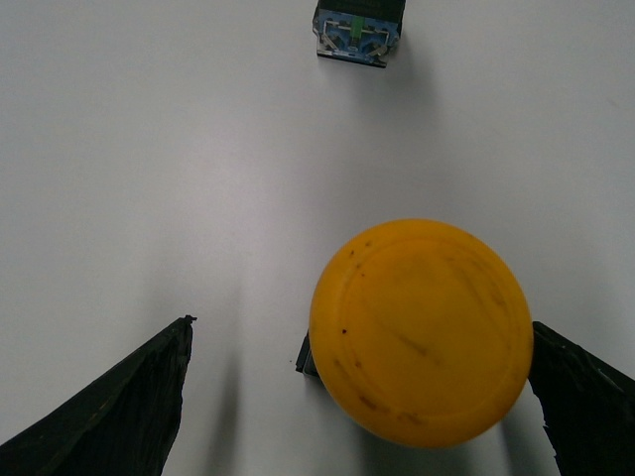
Q: What is the distance between the camera and pixel (472, 87) in m? Number only.
A: 0.176
Q: Given pixel (599, 218) and pixel (223, 390), return the one closer to the camera.
A: pixel (223, 390)
Q: If I drew a straight line from pixel (13, 383) to pixel (96, 110), how long would it be in m? Number only.
A: 0.108
Q: distance from camera to pixel (220, 224) in m? Number only.
A: 0.151
Q: Give the 3D distance separating pixel (91, 173) and pixel (223, 390). Report lengths in m. Number only.
A: 0.099
Q: I need to know: is pixel (13, 383) over 0.09 meters from the camera? Answer yes or no.
A: yes
Q: At what distance from the camera does pixel (96, 110) appear in m? Number only.
A: 0.163
